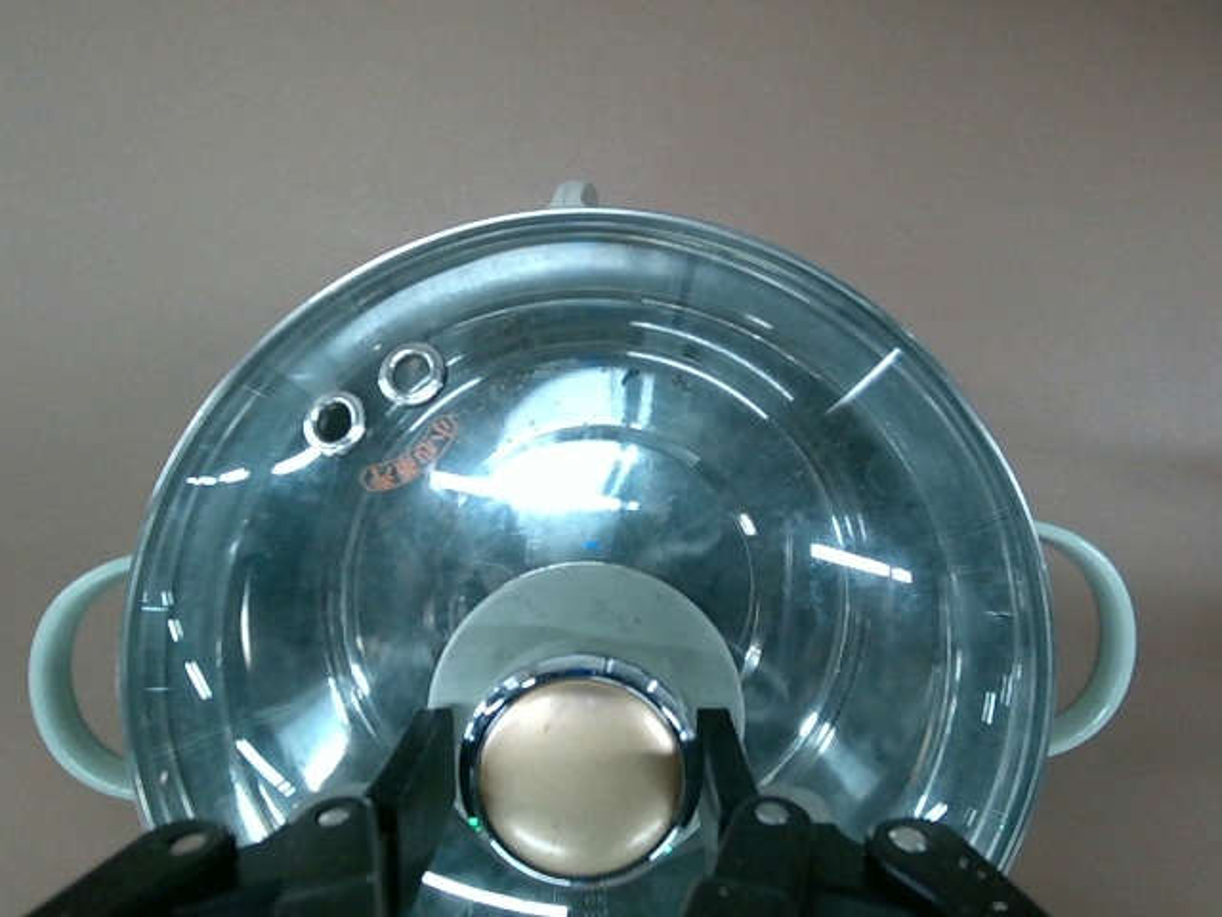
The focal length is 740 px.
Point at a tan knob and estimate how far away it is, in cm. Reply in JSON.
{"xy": [579, 782], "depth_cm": 13.9}
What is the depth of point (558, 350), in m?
0.191
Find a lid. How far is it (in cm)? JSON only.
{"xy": [527, 396], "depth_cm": 19.4}
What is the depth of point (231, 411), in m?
0.187
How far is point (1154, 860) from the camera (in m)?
0.336
